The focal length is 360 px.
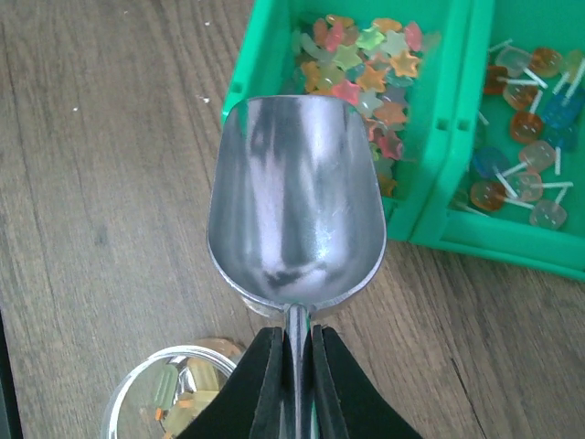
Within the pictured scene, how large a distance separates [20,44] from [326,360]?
376mm

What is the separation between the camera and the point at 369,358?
9.57 inches

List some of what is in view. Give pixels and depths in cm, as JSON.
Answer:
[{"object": "candies", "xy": [365, 57], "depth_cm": 26.7}, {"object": "empty metal scoop", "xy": [294, 215], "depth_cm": 11.9}]

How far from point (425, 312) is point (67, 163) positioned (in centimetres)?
29.4

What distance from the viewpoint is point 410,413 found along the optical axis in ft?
0.773

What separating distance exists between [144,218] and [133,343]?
3.60 inches

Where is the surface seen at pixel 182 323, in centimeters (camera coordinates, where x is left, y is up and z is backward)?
(7.8, -7.4, -25.5)

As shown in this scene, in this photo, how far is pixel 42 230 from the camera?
273 millimetres

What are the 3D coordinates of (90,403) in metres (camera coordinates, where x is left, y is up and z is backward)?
(0.142, -0.130, -0.249)

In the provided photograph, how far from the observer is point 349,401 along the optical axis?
5.7cm

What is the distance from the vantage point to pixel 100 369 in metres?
0.253

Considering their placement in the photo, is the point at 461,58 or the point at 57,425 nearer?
the point at 461,58

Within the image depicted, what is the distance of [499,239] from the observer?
20.9cm

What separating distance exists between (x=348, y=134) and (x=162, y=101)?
20.5 centimetres

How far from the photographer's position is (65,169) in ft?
0.920

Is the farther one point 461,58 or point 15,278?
point 15,278

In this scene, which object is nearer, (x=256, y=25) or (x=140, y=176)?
(x=256, y=25)

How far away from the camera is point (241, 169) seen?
12.5cm
